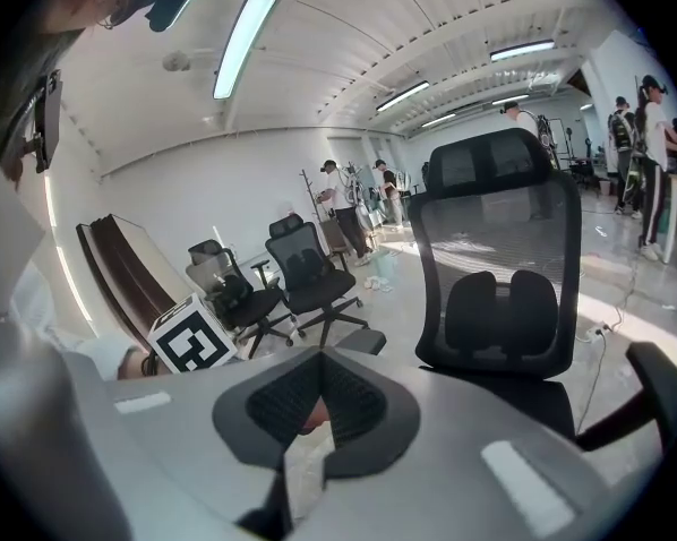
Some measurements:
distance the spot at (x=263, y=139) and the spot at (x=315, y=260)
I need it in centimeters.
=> ~256.6 centimeters
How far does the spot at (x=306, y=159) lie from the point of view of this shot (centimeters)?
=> ~292.6 centimeters
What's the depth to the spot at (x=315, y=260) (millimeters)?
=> ~1620 millimeters
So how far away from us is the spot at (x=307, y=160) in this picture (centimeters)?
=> ~294.4 centimeters
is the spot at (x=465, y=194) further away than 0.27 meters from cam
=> yep
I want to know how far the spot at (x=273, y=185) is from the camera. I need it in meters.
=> ~2.583 meters
